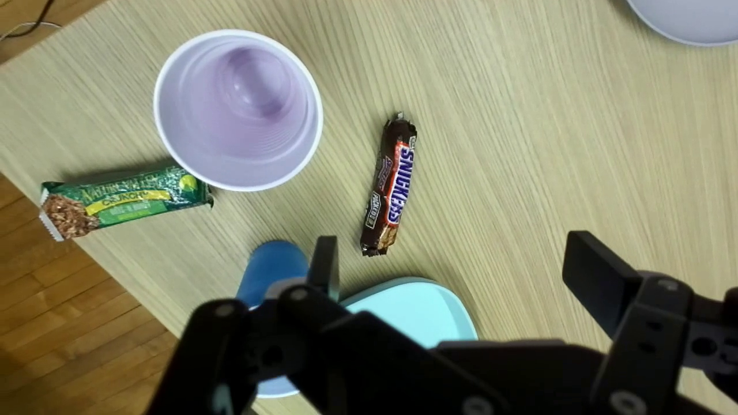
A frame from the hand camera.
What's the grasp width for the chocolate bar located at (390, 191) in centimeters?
3.2 cm

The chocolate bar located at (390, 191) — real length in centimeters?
12.9 cm

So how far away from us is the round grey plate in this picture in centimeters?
37.6 cm

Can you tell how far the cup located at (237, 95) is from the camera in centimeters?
34.0 cm

